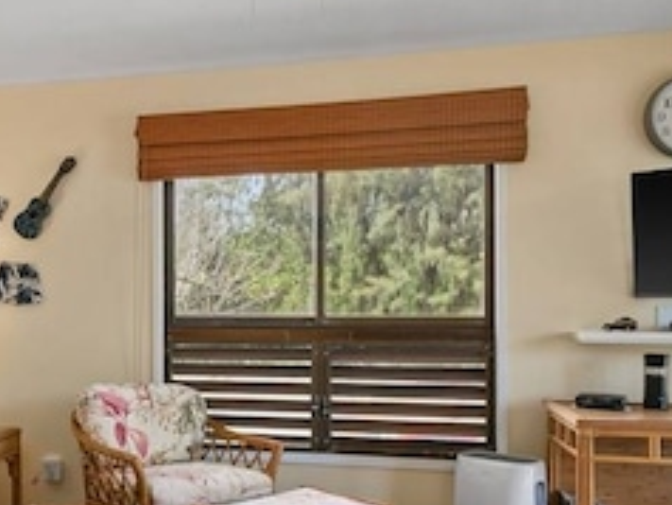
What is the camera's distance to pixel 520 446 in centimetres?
432

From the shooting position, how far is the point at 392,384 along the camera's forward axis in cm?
437

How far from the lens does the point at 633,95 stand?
4430mm

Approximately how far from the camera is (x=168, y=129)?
443 cm

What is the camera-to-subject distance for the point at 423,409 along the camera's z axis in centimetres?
435

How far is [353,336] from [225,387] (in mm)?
708

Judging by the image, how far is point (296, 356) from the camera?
4.40 meters

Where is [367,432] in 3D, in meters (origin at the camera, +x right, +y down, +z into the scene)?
(0.14, 0.92, 4.34)

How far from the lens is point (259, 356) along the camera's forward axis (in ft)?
14.5

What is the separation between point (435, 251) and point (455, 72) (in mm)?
865

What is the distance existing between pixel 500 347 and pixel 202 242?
158 centimetres

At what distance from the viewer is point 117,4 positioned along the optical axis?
11.5ft

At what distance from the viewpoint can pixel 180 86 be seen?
14.9ft

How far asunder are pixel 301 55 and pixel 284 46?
17 centimetres

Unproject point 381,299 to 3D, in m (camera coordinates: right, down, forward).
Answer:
(0.20, 0.25, 4.45)

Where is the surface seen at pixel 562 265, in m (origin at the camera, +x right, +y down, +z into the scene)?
(1.02, 0.08, 4.39)

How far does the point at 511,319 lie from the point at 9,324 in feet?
8.56

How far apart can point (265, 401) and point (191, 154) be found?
4.42ft
